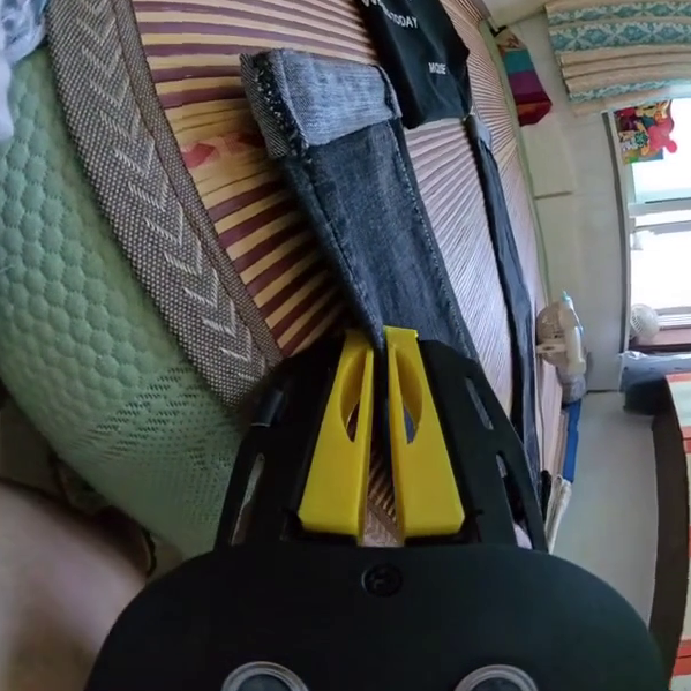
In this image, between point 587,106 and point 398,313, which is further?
point 587,106

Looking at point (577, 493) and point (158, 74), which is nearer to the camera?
point (158, 74)

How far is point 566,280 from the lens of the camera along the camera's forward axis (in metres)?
1.83

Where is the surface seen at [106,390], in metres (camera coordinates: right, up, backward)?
(-0.100, -0.019, -0.115)

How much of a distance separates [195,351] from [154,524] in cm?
12.7

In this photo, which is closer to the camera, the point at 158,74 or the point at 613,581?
the point at 158,74

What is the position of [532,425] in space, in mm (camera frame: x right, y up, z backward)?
(527, -232, -817)

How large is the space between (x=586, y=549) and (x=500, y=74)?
8.719 feet

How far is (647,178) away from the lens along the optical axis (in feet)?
4.46

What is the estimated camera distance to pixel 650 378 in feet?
5.03

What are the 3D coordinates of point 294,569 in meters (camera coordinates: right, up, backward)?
(-0.010, -0.040, -0.051)

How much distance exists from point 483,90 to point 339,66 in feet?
2.78

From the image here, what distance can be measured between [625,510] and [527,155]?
2299 millimetres

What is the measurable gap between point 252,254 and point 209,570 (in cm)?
13.2

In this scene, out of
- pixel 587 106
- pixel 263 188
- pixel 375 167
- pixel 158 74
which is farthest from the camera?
pixel 587 106

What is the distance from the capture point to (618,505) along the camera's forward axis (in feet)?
4.86

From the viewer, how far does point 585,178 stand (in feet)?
4.60

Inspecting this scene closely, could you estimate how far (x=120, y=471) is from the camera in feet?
0.44

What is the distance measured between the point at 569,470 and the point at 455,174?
2157 mm

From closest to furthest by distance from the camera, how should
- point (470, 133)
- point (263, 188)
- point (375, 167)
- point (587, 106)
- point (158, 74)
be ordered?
point (158, 74) → point (263, 188) → point (375, 167) → point (470, 133) → point (587, 106)

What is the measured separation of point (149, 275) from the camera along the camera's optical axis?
111mm

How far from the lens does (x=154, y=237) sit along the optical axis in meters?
0.11

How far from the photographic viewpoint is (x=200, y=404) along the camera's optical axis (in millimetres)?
141
